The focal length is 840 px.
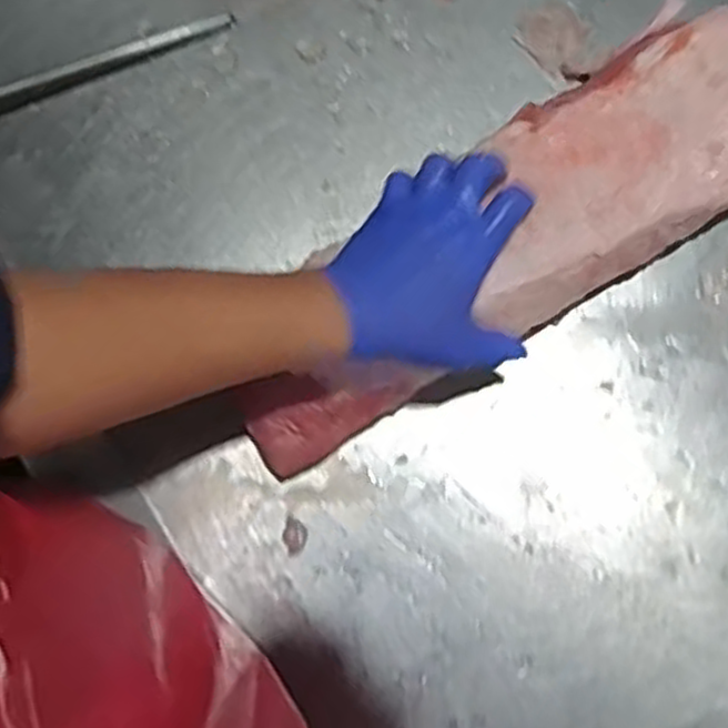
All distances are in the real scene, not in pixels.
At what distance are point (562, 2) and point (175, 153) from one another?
0.33 m

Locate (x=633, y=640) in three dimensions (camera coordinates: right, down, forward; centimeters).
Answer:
(18.2, 18.5, 57.3)

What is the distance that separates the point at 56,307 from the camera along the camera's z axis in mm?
389

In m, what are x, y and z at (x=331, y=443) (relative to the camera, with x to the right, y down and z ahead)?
(-0.021, 0.052, 0.581)

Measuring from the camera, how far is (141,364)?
16.32 inches

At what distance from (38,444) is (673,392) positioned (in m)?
0.41

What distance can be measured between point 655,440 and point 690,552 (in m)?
0.08

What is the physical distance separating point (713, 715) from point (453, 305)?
327 millimetres

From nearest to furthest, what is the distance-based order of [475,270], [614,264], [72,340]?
1. [72,340]
2. [475,270]
3. [614,264]

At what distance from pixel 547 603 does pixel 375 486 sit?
140 millimetres

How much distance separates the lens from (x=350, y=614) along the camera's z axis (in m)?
0.59

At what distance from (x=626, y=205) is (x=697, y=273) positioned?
105 millimetres

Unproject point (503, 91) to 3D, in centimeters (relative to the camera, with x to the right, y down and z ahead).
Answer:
(11.0, -21.6, 64.3)

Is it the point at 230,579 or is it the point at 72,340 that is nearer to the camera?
the point at 72,340

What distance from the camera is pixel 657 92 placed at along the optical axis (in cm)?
55.4

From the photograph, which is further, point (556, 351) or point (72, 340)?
point (556, 351)

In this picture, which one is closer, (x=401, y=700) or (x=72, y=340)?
(x=72, y=340)

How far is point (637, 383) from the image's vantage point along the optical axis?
1.966ft

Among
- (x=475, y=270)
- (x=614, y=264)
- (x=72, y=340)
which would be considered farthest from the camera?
(x=614, y=264)

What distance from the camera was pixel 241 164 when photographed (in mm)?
646

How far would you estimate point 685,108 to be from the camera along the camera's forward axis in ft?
1.80

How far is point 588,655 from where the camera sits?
22.59 inches

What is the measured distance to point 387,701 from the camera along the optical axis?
1.912 ft
